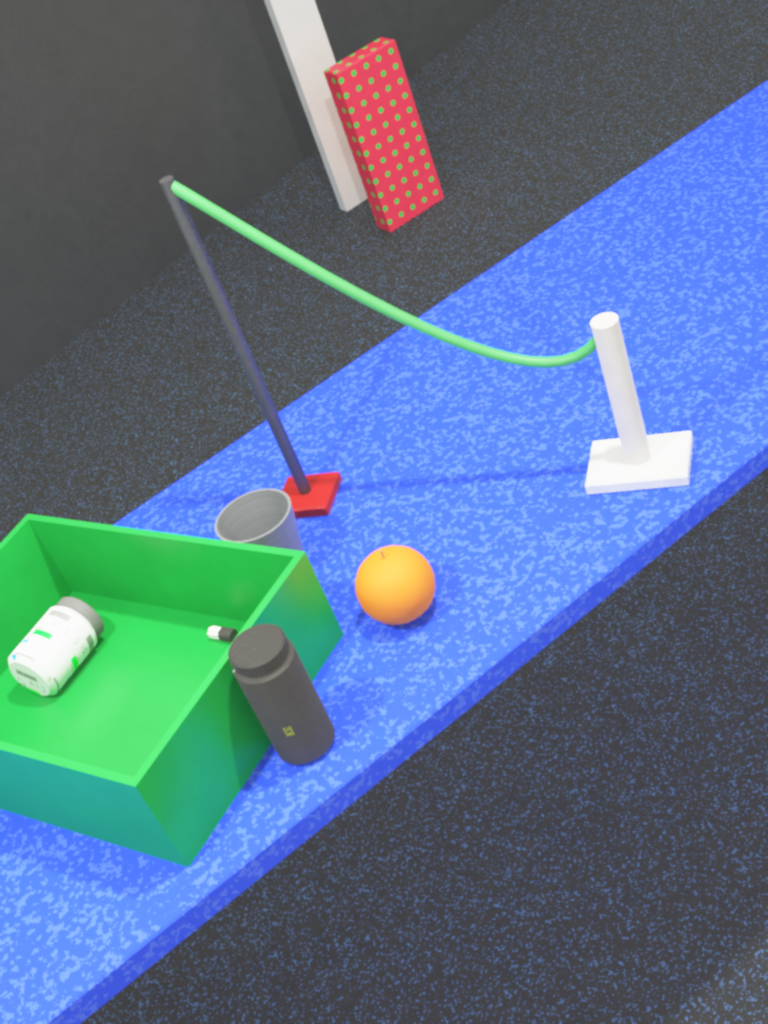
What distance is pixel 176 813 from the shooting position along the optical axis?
4.009ft

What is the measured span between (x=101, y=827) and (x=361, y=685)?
0.28m

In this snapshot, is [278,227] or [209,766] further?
[278,227]

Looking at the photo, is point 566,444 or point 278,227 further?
point 278,227

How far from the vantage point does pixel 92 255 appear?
413.8 centimetres

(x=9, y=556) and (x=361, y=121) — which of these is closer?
(x=9, y=556)

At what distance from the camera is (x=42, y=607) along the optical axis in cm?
158.8

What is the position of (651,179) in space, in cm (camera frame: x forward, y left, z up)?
(196.7, -38.9, 48.4)

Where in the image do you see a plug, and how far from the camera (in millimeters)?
(222, 633), 1459 millimeters

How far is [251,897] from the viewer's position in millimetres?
2310

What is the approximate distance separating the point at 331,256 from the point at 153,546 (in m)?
2.71

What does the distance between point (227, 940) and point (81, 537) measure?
1.01 metres

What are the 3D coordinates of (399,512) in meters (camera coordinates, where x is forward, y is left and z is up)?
(1.551, -0.018, -0.001)

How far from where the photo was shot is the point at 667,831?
7.065 feet

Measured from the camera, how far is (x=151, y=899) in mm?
1229

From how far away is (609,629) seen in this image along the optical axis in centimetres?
252.9

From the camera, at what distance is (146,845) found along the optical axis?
49.47 inches

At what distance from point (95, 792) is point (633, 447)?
2.155ft
